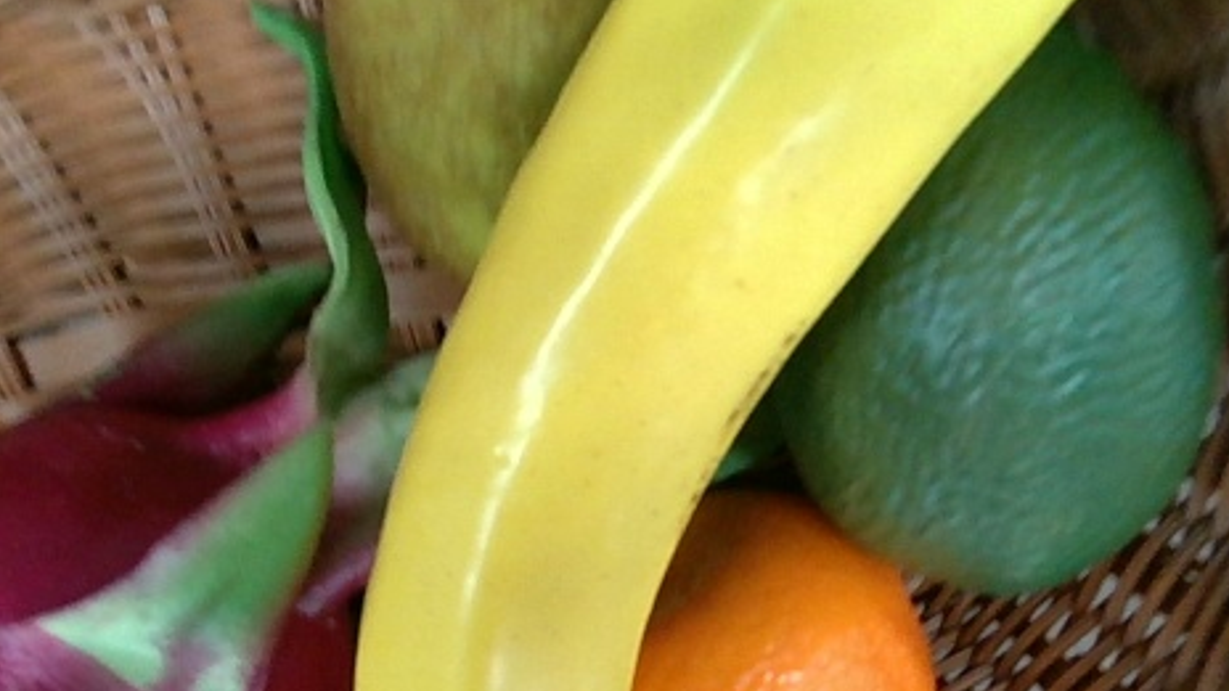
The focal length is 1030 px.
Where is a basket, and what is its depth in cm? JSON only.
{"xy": [3, 115], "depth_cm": 20.0}
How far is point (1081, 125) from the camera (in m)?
0.123
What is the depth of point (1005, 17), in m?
0.094
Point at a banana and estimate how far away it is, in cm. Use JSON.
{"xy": [817, 19], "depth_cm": 9.1}
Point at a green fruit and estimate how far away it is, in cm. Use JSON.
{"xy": [999, 403], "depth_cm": 13.1}
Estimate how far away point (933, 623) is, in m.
0.213
